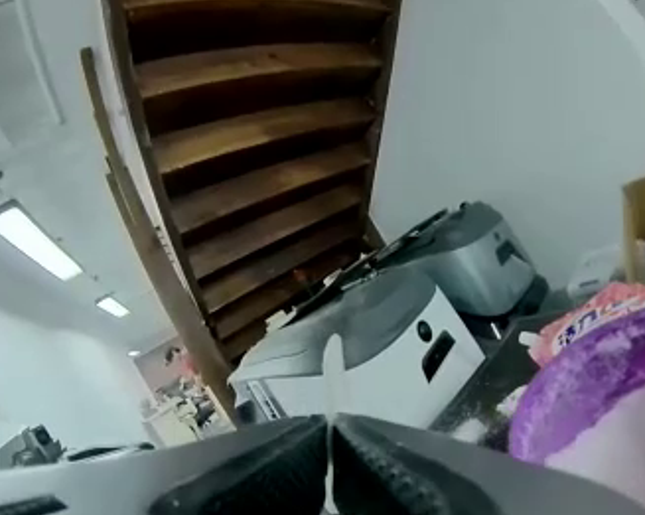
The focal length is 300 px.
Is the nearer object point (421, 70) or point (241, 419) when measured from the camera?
point (241, 419)

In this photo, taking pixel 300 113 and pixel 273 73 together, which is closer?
pixel 273 73

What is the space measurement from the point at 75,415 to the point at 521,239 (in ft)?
12.943

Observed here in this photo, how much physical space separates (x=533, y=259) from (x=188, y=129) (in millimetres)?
1662

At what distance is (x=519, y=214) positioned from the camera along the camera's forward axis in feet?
4.128

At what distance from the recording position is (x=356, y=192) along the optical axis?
76.77 inches

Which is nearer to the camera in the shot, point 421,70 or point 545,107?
point 545,107

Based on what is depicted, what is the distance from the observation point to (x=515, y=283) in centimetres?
105.0

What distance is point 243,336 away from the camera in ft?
6.254

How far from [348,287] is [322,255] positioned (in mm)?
1342

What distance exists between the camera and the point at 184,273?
1.306 meters

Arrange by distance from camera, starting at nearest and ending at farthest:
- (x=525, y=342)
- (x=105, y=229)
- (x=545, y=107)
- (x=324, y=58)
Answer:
1. (x=525, y=342)
2. (x=545, y=107)
3. (x=324, y=58)
4. (x=105, y=229)

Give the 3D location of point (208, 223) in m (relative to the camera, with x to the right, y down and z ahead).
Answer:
(-0.508, -0.151, 1.275)

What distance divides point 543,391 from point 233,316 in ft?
5.873

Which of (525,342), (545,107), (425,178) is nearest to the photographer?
(525,342)

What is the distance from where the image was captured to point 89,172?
5.771ft

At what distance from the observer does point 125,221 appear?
154.4cm

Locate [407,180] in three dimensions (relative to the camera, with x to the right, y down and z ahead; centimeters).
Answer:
(49.8, -45.6, 169.0)

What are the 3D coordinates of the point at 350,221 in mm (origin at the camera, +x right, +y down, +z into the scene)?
(200, -259, 2143)

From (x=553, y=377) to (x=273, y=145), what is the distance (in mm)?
1320

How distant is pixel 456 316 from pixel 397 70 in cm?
130.9

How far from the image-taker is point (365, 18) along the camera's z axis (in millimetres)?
1195

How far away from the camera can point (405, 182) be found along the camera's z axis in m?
1.710
